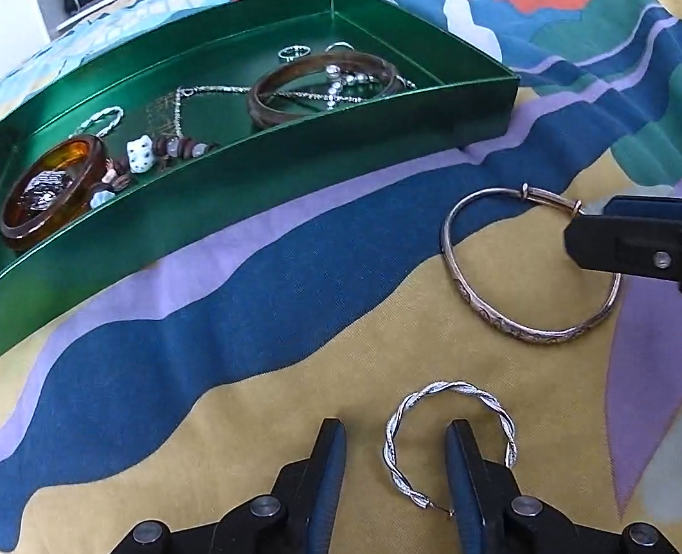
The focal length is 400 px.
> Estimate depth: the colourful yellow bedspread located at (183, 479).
roughly 9.7 centimeters
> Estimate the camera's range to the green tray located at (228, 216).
roughly 14.5 centimeters
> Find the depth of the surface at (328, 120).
roughly 13.3 centimeters
